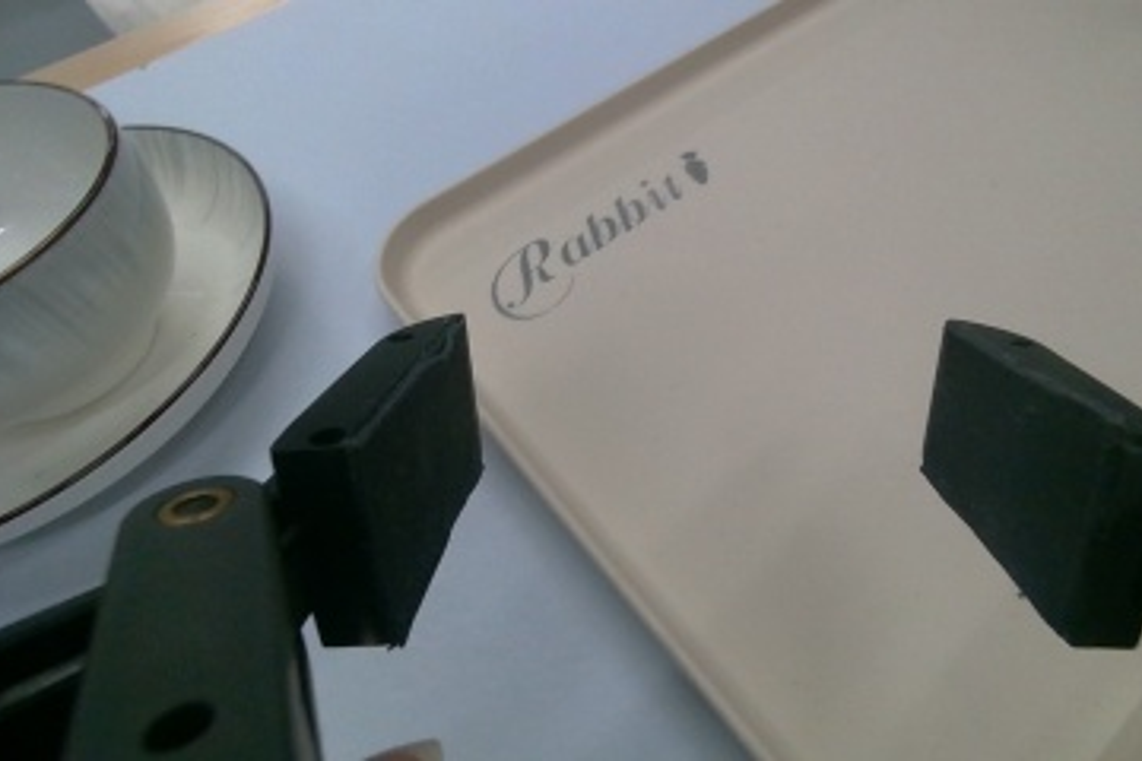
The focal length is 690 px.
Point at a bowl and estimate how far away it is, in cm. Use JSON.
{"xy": [80, 242], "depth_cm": 17.6}
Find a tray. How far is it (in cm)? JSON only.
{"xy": [1023, 166], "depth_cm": 25.2}
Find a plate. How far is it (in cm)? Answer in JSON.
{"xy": [55, 458], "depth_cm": 21.0}
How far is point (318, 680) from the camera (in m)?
0.174
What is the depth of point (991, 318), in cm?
21.6
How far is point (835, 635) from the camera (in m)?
0.168
